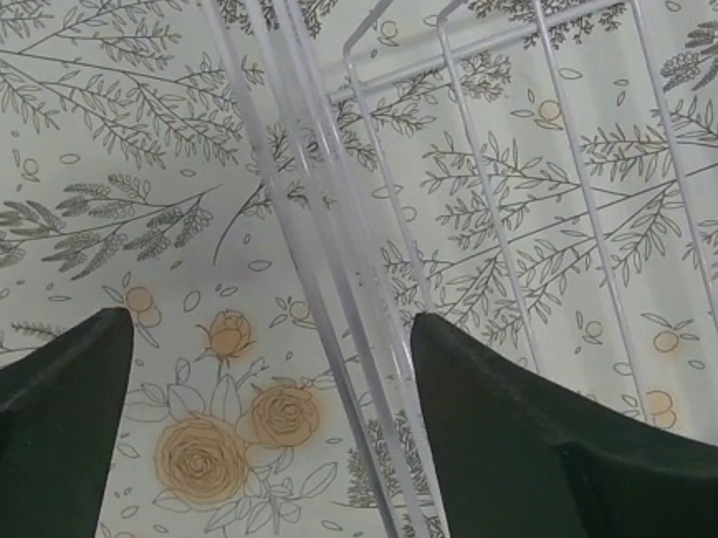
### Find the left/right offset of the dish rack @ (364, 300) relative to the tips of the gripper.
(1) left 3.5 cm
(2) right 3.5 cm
2

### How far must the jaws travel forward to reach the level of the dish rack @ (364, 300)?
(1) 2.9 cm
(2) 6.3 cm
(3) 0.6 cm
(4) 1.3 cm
2

